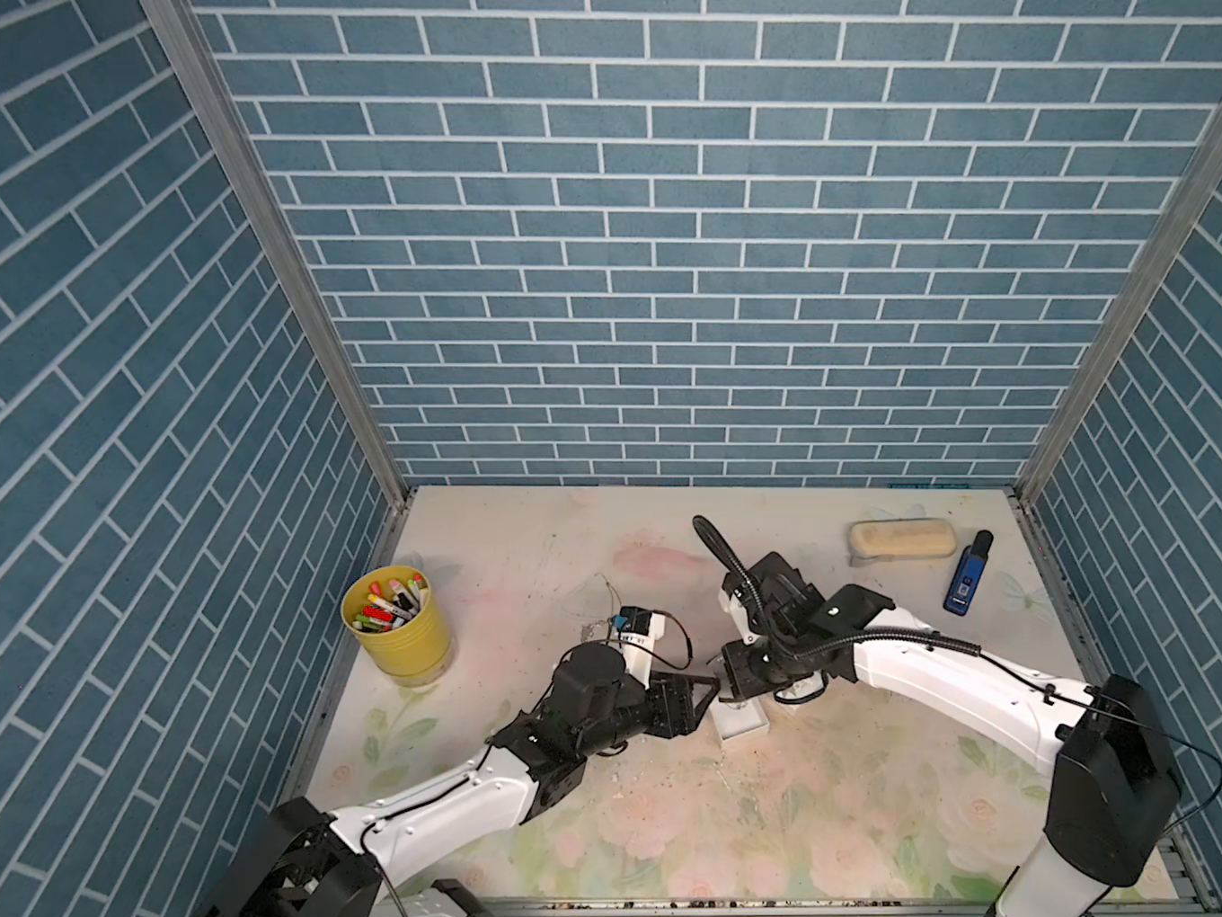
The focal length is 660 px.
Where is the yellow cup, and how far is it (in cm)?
(417, 652), 90.4 cm
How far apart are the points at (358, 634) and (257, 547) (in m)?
0.176
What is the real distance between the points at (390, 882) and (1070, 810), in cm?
48.5
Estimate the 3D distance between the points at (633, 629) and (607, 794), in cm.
27.1
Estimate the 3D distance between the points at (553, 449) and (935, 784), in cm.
82.6
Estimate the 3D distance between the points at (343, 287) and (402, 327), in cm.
9.1
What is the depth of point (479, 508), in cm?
122.0
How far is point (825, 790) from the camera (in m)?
0.887
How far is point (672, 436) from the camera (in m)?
1.176
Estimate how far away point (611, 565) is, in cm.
112.8
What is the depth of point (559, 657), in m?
1.011
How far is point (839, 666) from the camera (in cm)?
60.3
